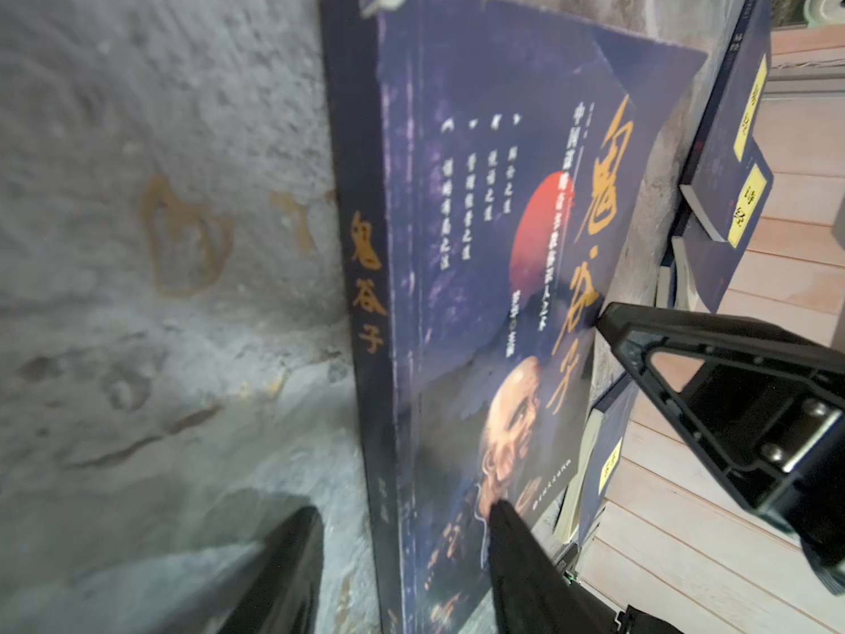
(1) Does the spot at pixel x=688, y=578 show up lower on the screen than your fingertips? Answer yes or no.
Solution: Yes
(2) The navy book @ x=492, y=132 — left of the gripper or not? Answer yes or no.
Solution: No
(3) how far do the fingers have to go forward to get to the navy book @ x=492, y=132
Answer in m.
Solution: Roughly 0.021m
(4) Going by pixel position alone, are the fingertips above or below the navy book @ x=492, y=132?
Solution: Below
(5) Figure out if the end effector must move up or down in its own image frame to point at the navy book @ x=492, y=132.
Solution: Up
